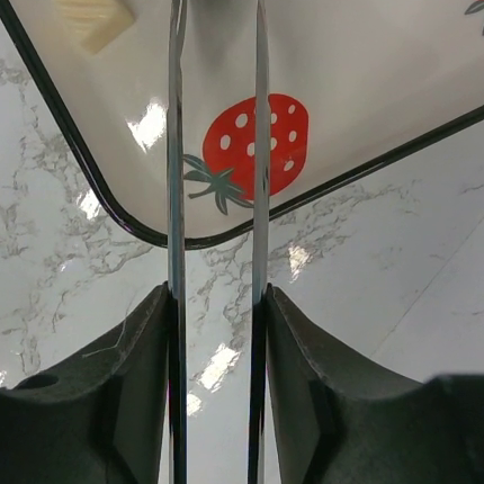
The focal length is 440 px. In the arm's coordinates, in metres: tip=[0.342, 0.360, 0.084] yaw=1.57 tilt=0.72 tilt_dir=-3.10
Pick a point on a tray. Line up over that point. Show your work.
Tray: at (394, 55)
Spot straight below the gripper: (224, 257)
Error right in the picture ≈ 0.076 m
Error up in the picture ≈ 0.091 m
Picture right, in the arm's axes = (cos(yaw), sin(yaw)) = (cos(1.57), sin(1.57)) = (0.001, 1.000)
Picture up, in the arm's axes = (-sin(yaw), cos(yaw)) = (-1.000, 0.001)
Move = error right × picture right + error up × picture up = 0.076 × (0.001, 1.000) + 0.091 × (-1.000, 0.001) = (-0.091, 0.076) m
Target = tip + move = (0.342, 0.360) + (-0.091, 0.076) = (0.251, 0.436) m
Distance to move = √((-0.091)² + 0.076²) = 0.119 m
Lined up before moving (within 0.02 m)? 0.119 ≥ 0.02, so no
